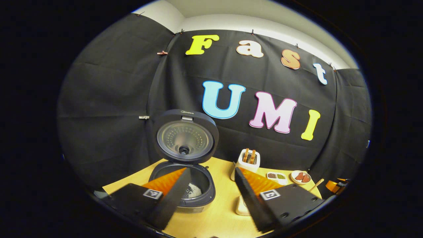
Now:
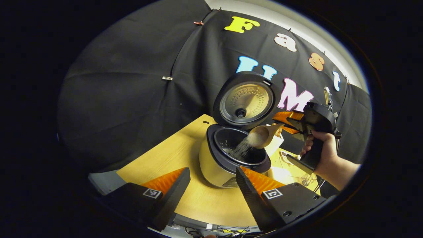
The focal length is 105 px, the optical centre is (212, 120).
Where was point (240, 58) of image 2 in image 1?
[204, 84]
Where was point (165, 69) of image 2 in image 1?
[140, 109]
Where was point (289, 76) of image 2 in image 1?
[261, 89]
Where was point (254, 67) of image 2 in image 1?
[219, 90]
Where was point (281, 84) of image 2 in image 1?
[254, 101]
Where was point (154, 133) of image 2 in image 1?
[143, 165]
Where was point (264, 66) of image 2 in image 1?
[230, 86]
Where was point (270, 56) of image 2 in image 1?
[235, 71]
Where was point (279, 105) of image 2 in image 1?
[256, 125]
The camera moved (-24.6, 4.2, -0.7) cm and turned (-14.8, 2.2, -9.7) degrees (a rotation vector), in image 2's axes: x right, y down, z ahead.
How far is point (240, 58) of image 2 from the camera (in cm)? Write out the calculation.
In image 1: (204, 84)
Lens distortion: too large to triangulate
Depth by eye ≈ 68.7 cm
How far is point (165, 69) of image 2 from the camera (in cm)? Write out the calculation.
In image 1: (140, 109)
Lens distortion: too large to triangulate
Depth by eye ≈ 67.7 cm
